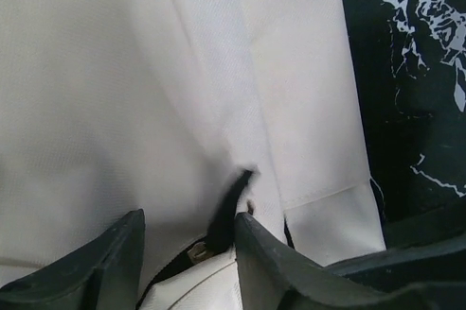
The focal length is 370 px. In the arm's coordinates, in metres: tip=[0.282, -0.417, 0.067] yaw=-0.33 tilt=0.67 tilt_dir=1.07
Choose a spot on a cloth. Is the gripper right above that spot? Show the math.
Cloth: at (79, 83)
Going straight down, the gripper lands at: (188, 219)
Offset right in the image ≈ -0.039 m
Offset up in the image ≈ 0.053 m
Image right, in the arm's axes = (cos(yaw), sin(yaw)) = (cos(-0.33), sin(-0.33)) = (0.946, -0.324)
Image up, in the arm's axes = (-sin(yaw), cos(yaw)) = (0.324, 0.946)
Move = offset right · image right + offset up · image up = -0.039 · (0.946, -0.324) + 0.053 · (0.324, 0.946) = (-0.020, 0.063) m
New position = tip + move = (0.282, -0.417) + (-0.020, 0.063) = (0.262, -0.354) m
Length of the move = √((-0.020)² + 0.063²) = 0.066 m
Lined up (within 0.02 m)? 0.066 ≥ 0.02, so no
